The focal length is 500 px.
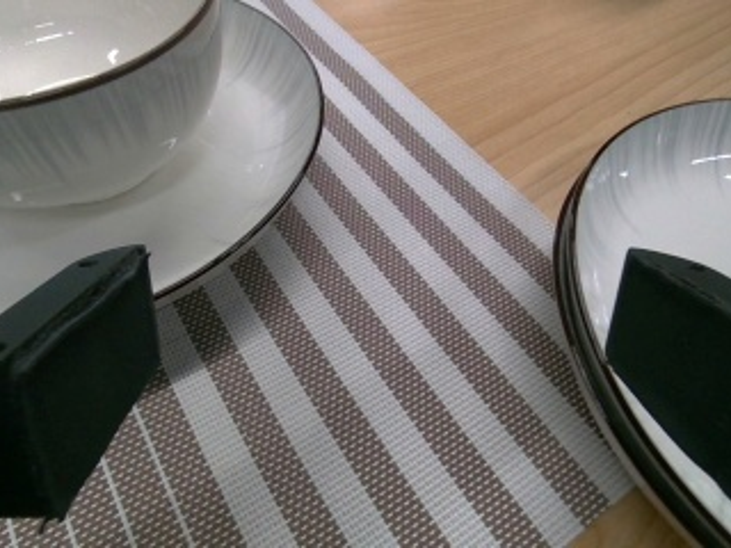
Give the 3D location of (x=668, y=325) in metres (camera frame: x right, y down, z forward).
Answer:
(0.050, 0.008, 0.082)

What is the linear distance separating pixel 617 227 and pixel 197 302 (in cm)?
14.5

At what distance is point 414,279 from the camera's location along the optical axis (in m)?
0.177

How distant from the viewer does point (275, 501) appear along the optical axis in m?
0.134

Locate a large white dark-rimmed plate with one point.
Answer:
(711, 181)

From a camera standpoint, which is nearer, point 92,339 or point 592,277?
point 92,339

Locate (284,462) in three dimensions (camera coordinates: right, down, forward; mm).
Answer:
(-23, 53, 139)

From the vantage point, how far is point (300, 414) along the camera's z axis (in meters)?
0.147

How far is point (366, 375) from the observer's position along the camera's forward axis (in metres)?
0.156

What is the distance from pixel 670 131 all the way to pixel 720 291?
127 mm

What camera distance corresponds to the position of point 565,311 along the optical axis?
134 millimetres

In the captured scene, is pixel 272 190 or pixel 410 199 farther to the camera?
pixel 410 199

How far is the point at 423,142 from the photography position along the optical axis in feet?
0.710

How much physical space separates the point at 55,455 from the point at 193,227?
0.124 meters

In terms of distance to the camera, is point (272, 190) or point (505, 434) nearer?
point (505, 434)

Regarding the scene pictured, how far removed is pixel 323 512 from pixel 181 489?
3.9 cm

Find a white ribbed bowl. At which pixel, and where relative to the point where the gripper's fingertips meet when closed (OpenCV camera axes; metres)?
[39, 103], offset (-0.081, -0.045, -0.004)

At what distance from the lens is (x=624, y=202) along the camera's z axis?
0.174 meters

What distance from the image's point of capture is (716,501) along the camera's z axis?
123 mm
